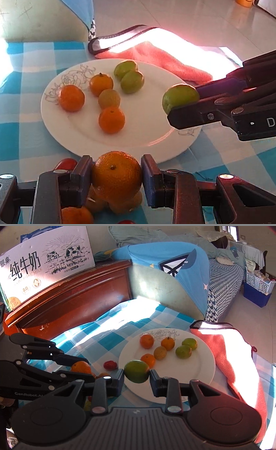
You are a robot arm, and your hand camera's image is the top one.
<question>Work out how far the orange tangerine located at (116, 177) is from the camera's viewpoint.</question>
<answer>I'd say 13.0 centimetres.</answer>
<question>From this vantage point, how far off is the white plate located at (151, 138)?</question>
<answer>The depth is 27.9 centimetres.</answer>
<question>What's the range from the camera to point (196, 43)?</question>
<answer>Approximately 131.9 centimetres.</answer>
<question>Between point (186, 201) and point (126, 57), how much farther out is the latter?</question>
<answer>Something like 31.7 centimetres.</answer>
